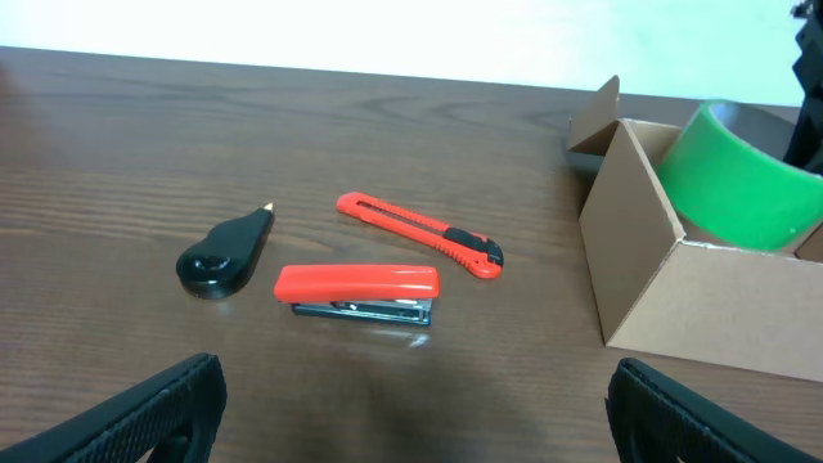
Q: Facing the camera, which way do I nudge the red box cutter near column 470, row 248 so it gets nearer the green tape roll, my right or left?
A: left
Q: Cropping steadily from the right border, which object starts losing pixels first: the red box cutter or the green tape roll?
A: the green tape roll
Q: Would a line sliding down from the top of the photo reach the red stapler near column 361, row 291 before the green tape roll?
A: no
